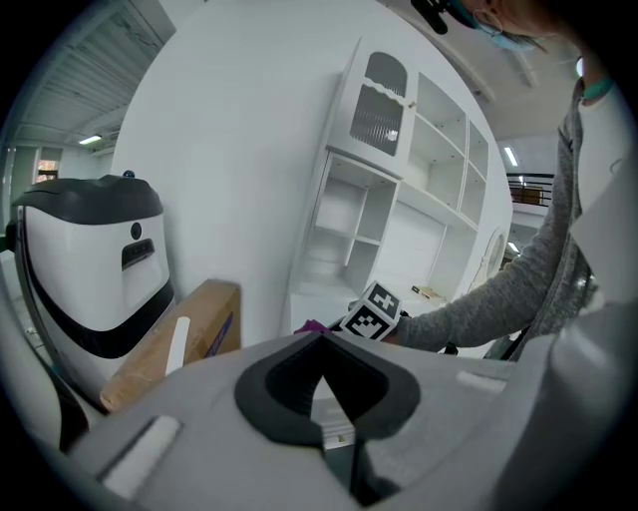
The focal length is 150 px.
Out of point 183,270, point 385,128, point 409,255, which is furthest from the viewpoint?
point 409,255

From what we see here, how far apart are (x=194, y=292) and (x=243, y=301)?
311mm

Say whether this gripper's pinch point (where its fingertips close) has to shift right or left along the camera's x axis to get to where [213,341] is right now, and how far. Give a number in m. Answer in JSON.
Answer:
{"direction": "left", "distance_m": 0.347}

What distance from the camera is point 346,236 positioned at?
511 millimetres

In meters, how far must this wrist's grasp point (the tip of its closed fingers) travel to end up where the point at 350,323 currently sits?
0.13

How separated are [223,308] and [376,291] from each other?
52.0cm

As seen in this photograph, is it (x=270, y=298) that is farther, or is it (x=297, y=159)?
(x=270, y=298)

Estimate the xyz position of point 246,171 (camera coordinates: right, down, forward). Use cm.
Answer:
(-33.6, -39.4, 58.8)

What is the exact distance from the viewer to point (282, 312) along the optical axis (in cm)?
82.6

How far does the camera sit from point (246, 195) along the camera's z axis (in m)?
0.62

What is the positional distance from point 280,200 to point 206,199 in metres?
0.36

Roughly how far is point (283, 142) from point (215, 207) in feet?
1.43

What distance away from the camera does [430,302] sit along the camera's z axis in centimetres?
77.2

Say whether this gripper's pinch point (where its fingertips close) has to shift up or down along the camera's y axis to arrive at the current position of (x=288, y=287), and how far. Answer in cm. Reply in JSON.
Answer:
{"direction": "down", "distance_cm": 8.5}

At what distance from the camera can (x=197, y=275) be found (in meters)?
0.68

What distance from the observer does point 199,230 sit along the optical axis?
619mm

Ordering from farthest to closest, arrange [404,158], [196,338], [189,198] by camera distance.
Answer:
[189,198] → [404,158] → [196,338]

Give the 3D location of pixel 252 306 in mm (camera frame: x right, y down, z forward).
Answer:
(-383, 278, 784)

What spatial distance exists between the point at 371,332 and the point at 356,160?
49.5cm

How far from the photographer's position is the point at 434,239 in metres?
0.90

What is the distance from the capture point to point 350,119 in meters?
0.38

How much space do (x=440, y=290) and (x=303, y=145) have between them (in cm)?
120.9

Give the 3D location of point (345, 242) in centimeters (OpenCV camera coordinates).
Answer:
(12.8, -8.1, 76.3)

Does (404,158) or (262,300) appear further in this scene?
(262,300)

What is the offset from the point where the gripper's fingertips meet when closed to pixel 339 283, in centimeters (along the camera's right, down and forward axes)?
(8.2, 7.2, 59.7)

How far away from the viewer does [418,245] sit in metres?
0.88
